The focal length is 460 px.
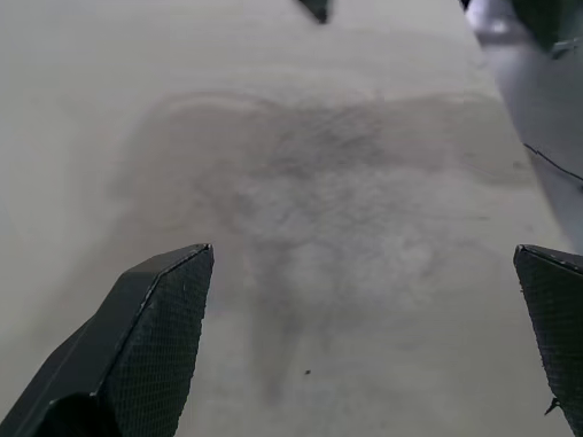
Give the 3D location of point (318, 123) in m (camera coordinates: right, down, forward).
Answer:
(0.019, -0.066, 0.311)

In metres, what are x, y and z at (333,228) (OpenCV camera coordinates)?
(0.024, 0.006, 0.258)

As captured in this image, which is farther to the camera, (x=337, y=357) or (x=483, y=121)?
(x=483, y=121)

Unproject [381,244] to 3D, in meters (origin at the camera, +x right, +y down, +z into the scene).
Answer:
(0.050, 0.015, 0.251)

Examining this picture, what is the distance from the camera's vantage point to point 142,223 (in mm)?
263

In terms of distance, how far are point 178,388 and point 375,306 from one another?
15.8cm

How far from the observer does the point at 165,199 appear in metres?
0.273

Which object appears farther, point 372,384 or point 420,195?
point 420,195

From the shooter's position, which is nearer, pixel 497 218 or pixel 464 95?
pixel 497 218

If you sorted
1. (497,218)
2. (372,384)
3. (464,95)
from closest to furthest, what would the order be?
(372,384) < (497,218) < (464,95)

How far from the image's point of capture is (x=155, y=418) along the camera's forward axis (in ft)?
0.236

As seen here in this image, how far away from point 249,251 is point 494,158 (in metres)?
0.172

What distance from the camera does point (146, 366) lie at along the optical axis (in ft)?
0.227

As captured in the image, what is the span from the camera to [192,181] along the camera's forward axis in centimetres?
28.1

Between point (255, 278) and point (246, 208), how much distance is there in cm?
4.8

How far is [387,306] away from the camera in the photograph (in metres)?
0.227

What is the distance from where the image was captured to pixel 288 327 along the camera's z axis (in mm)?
221

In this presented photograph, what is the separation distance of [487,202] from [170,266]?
0.765ft

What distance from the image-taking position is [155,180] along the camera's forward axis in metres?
0.282

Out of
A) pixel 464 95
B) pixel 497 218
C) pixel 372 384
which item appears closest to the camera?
pixel 372 384

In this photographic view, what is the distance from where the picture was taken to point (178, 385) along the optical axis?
0.083 metres

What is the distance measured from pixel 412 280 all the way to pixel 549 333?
0.491ft

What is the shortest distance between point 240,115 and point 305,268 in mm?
130
